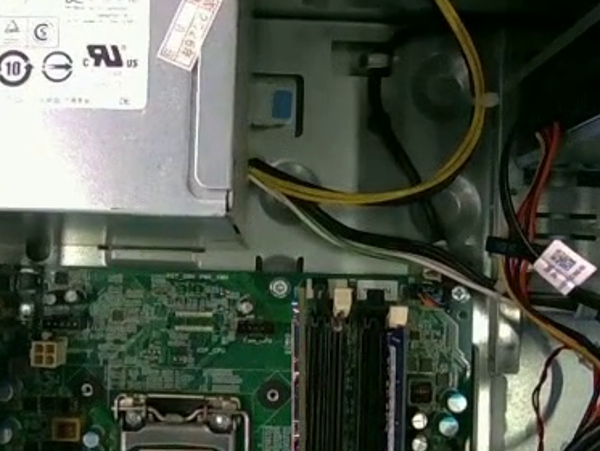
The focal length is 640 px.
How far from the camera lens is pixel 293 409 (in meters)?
0.25

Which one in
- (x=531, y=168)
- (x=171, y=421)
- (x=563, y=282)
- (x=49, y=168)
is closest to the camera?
(x=49, y=168)

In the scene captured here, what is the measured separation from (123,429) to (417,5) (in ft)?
0.67

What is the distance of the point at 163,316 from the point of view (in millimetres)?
253

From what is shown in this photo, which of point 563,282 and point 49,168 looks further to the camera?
point 563,282

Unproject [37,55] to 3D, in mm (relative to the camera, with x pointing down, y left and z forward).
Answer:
(-31, 48, 117)

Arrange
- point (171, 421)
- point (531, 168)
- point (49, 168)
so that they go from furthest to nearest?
point (531, 168) > point (171, 421) > point (49, 168)

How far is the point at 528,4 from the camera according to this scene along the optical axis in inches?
9.83

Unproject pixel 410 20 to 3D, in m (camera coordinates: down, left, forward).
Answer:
(-0.085, -0.046, 0.275)

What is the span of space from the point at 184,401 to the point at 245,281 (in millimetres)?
54

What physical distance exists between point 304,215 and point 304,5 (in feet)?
0.28

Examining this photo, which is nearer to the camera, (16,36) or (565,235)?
(16,36)

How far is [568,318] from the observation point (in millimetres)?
257

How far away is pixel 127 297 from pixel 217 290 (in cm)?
3.7

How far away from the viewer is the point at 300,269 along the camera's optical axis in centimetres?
26.4

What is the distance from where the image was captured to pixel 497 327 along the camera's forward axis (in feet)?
0.87

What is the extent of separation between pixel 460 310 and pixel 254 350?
0.09 meters

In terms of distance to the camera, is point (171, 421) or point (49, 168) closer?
point (49, 168)

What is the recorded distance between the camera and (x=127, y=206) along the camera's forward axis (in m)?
0.12

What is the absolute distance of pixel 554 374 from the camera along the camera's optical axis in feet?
0.90

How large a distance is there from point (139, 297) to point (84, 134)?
0.483 ft

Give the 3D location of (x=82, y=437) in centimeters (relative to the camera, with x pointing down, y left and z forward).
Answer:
(8.5, 8.7, 24.6)

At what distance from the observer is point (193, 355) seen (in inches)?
9.94
